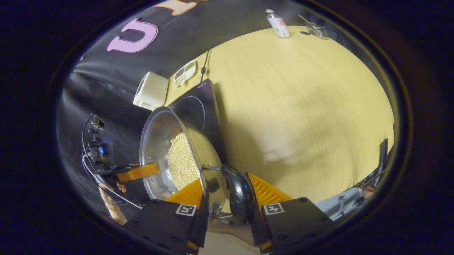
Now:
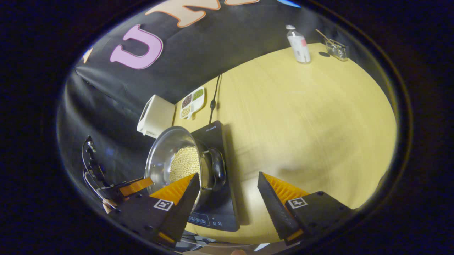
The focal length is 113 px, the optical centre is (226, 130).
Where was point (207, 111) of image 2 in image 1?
[198, 77]
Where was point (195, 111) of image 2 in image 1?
[187, 79]
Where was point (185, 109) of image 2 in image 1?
[178, 79]
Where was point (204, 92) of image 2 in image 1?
[195, 64]
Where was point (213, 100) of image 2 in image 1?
[204, 67]
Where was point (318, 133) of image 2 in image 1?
[294, 85]
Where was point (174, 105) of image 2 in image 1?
[168, 79]
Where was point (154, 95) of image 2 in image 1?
[149, 72]
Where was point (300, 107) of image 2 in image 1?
[277, 68]
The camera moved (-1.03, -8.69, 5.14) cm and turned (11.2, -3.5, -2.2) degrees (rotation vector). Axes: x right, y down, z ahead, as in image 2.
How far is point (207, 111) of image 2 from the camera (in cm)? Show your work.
Match in image 1: (198, 77)
Lens distortion: too large to triangulate
Estimated depth: about 43.7 cm
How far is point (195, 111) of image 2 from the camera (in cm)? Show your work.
Match in image 1: (187, 79)
Lens distortion: too large to triangulate
Estimated depth: about 47.9 cm
